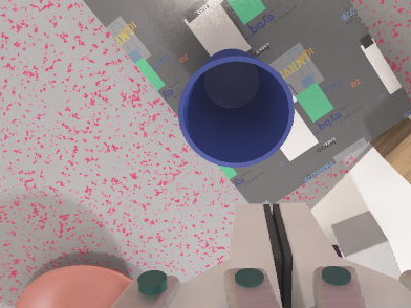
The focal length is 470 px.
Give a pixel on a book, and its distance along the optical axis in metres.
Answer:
(257, 10), 0.332 metres

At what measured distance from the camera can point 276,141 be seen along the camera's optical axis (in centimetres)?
28.0

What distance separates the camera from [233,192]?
0.411m

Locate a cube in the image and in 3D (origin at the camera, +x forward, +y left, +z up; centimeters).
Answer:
[409,150], at (35.4, -15.6, 0.3)

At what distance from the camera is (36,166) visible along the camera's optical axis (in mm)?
405

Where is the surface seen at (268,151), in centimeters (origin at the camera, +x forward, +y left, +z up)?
(27.9, -3.8, 0.2)

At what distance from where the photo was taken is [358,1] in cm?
35.0

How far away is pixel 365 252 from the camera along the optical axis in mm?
371

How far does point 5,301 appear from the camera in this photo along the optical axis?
1.506 ft

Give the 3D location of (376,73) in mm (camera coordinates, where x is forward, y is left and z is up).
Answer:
(346, -128, 61)

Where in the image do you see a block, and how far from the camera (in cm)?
(366, 244), 37.4 cm

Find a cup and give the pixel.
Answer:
(236, 110)

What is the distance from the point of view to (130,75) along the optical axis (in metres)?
0.375

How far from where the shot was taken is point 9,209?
1.384ft
